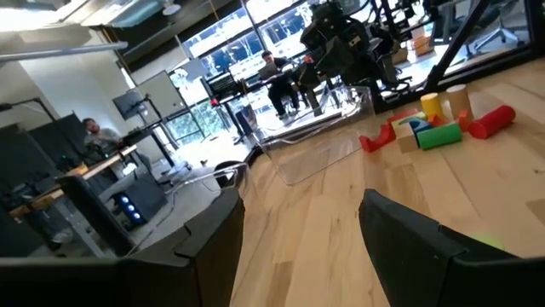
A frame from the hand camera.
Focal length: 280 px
the red cylinder at (498, 118) z-depth	15.4 inches.
the red cylinder at (498, 118) left-right offset	Right: 12.2 inches.
